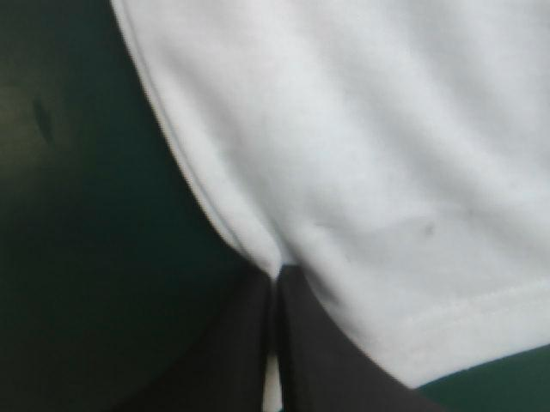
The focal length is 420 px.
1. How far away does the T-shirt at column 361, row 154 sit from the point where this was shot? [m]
0.107 metres.
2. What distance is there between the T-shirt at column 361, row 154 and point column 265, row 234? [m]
0.032 metres.
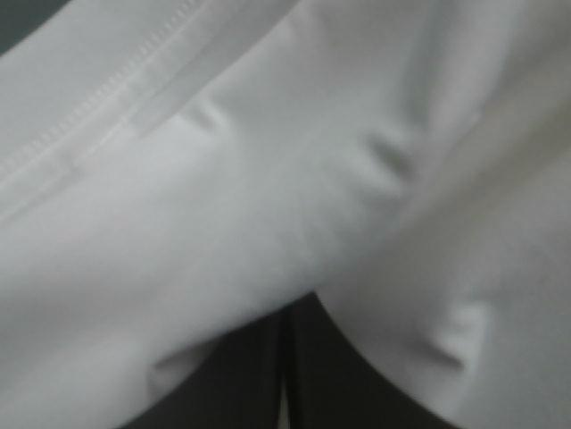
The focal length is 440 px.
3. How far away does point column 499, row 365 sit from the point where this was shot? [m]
0.151 metres.
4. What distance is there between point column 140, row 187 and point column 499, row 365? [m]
0.131 metres.
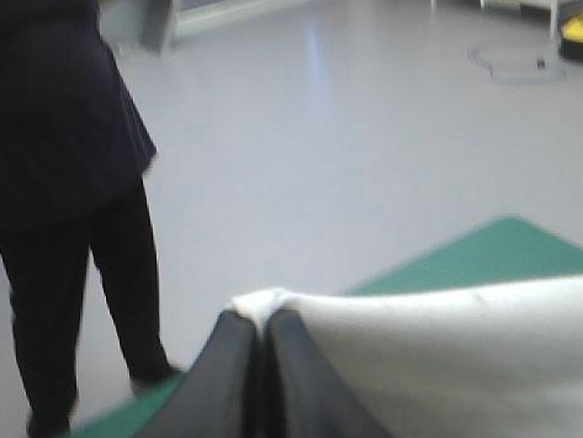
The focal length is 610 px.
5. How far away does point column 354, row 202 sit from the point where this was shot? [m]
2.608 metres.
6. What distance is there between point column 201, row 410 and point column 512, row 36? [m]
4.445 metres.
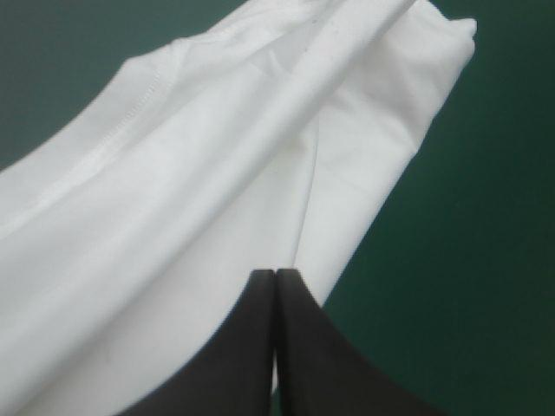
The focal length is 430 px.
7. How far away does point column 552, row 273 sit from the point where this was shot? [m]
0.330 metres.
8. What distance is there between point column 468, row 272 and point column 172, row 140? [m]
0.217 metres.
